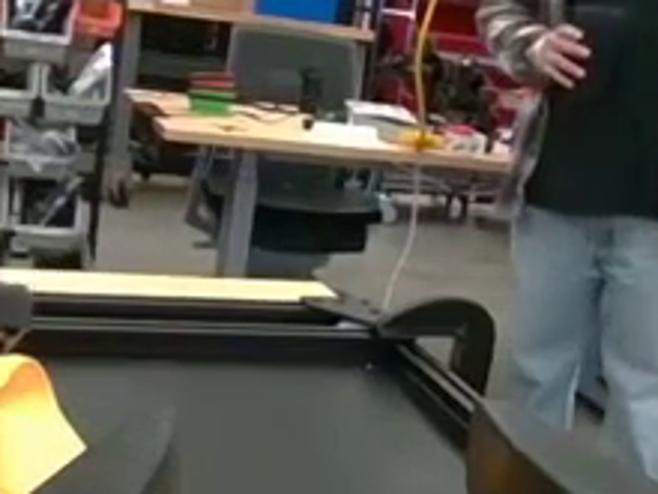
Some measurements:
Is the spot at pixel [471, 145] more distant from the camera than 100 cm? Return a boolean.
true
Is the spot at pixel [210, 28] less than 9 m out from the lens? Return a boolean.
true
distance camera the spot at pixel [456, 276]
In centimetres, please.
Roughly 372.2 cm from the viewpoint.
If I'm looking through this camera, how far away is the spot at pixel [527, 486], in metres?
The spot at pixel [527, 486] sits about 0.090 m away.
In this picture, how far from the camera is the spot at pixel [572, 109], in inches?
Roughly 64.9 in from the viewpoint.
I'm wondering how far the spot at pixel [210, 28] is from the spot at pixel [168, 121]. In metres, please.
About 1.924 m, straight-line.
